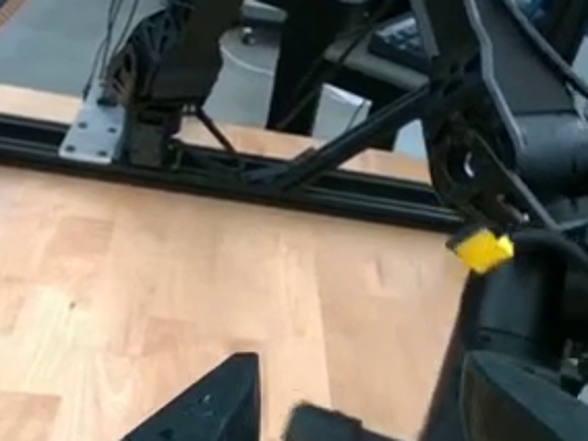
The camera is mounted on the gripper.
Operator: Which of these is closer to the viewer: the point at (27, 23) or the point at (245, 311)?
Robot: the point at (245, 311)
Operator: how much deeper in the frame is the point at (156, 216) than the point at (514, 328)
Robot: 34.9 cm
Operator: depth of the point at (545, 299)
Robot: 29.5 cm
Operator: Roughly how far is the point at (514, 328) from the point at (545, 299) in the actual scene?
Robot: 1.9 cm
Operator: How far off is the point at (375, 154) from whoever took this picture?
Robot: 84.7 cm
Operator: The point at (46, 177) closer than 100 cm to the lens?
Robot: yes
